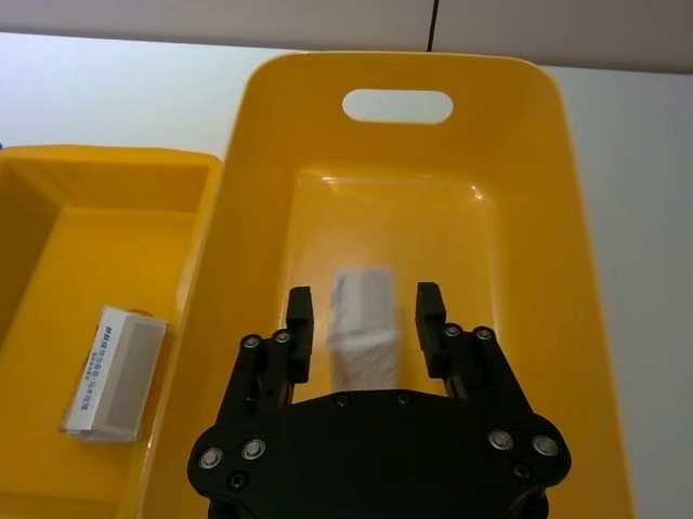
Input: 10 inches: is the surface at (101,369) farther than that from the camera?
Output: no
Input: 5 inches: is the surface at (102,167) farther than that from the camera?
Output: yes
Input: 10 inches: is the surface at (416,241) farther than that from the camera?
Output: yes
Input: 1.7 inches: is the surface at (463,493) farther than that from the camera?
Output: yes
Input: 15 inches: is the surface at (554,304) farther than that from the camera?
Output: no
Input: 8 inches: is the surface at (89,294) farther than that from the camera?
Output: yes
